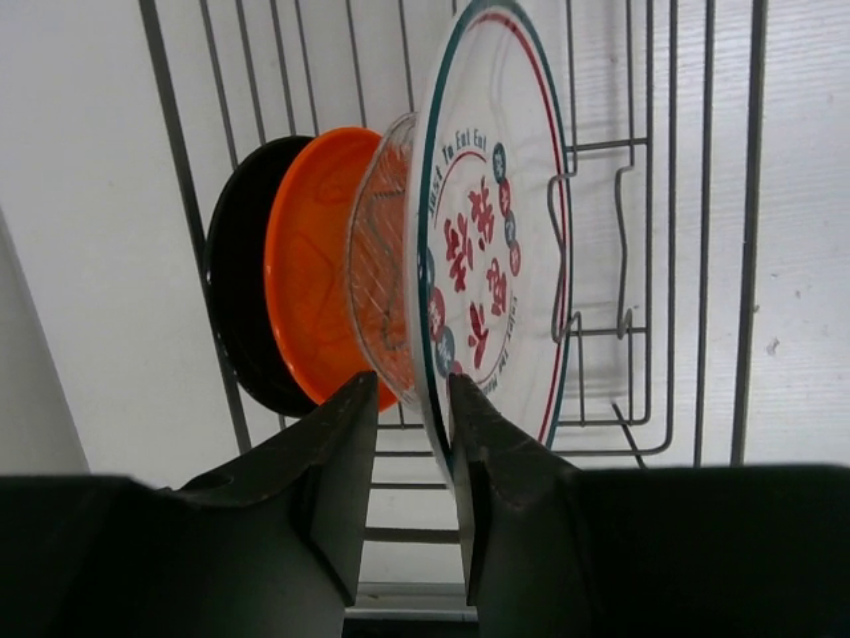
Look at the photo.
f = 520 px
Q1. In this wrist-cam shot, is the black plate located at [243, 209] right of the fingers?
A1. No

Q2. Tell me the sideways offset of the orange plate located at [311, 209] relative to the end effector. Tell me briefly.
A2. 4.7 centimetres to the left.

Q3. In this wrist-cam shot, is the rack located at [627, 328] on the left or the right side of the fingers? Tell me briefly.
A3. My answer: right.

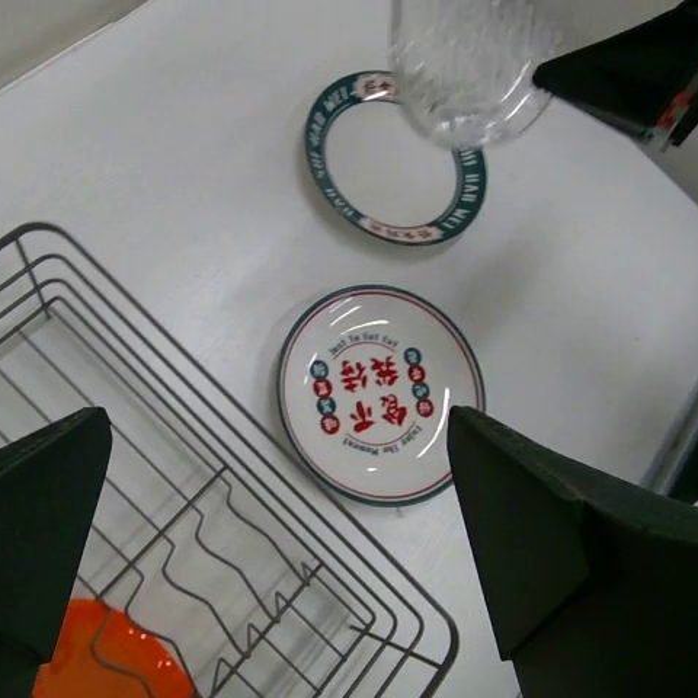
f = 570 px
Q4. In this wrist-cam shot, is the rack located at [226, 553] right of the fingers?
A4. No

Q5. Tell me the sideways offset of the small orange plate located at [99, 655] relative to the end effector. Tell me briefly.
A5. 13.0 centimetres to the left.

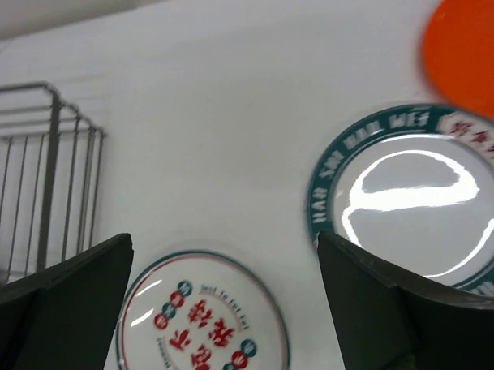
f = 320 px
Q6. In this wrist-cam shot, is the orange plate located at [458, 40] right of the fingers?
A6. Yes

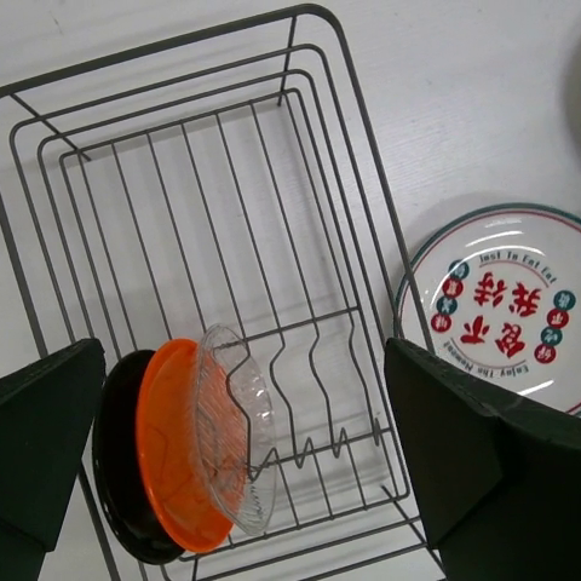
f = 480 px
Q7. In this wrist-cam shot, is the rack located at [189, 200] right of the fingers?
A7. No

